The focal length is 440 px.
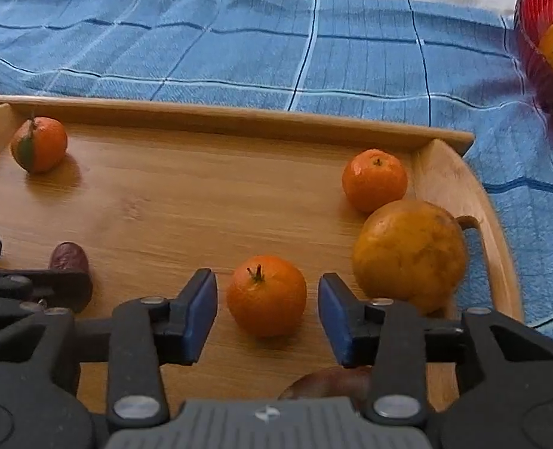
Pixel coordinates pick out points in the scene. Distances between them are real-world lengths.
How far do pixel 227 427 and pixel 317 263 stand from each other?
0.579ft

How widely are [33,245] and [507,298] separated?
251 millimetres

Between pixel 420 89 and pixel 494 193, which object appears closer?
pixel 494 193

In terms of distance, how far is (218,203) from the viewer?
0.845 feet

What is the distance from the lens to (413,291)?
7.20 inches

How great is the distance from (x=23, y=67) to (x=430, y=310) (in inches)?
16.36

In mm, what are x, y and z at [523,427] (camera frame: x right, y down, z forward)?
(34, 30, 51)

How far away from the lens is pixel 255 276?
19.0 cm

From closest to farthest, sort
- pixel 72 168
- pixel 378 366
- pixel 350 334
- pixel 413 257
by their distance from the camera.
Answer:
pixel 378 366, pixel 350 334, pixel 413 257, pixel 72 168

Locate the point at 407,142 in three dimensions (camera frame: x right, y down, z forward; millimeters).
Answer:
(87, -53, 282)

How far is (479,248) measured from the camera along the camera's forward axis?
0.742 feet

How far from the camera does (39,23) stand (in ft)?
1.454

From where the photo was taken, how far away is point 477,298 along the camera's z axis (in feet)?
0.671

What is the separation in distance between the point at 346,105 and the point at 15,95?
28.7 centimetres

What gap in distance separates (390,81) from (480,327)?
311mm

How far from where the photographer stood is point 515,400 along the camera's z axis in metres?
0.057

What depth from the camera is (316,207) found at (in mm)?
256

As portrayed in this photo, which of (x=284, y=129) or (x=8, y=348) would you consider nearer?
(x=8, y=348)

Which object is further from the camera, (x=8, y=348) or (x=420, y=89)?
(x=420, y=89)

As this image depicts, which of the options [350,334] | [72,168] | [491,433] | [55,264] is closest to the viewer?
[491,433]

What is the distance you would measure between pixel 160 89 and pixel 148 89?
0.011 meters

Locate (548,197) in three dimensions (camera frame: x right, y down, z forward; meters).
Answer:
(0.183, -0.013, 0.261)

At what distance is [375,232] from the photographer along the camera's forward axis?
0.193 metres
